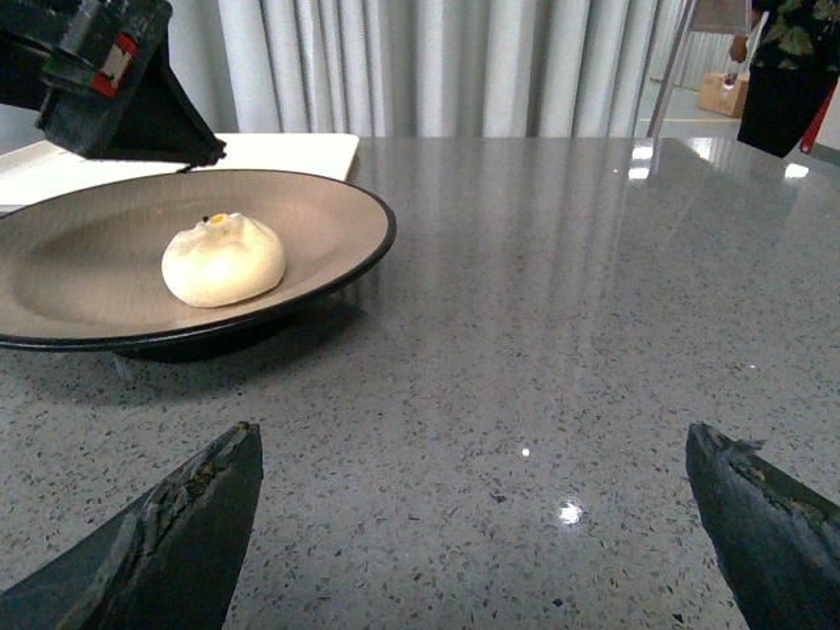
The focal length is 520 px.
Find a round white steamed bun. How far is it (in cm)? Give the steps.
Position in the image: (226, 261)
Endpoints: (166, 280), (278, 239)
Apparent span = √((278 - 166)² + (280 - 239)²) = 119 px
True span ≈ 5.8 cm
Distance = focal length · true span / apparent span = 520 · 5.8 / 119 = 25.3 cm
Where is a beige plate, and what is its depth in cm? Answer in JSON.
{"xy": [83, 288], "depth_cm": 28.1}
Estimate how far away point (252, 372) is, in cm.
24.9
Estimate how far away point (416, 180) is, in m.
0.540
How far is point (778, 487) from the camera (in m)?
0.079
